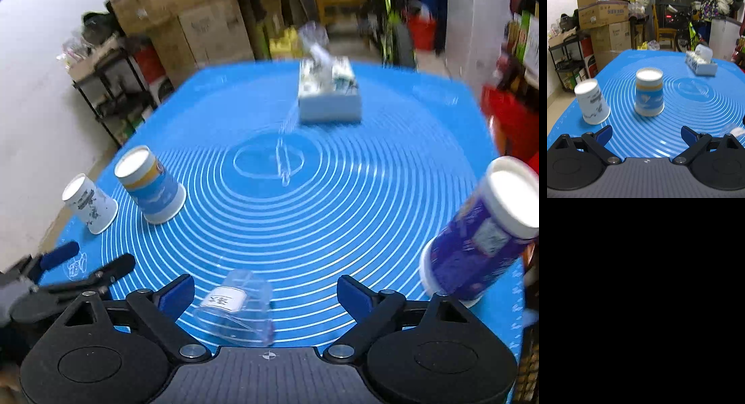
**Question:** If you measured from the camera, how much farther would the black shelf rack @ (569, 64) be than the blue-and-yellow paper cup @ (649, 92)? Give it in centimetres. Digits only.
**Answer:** 58.7

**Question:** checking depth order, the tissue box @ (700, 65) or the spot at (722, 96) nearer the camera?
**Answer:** spot at (722, 96)

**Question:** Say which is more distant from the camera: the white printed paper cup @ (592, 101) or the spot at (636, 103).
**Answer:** spot at (636, 103)

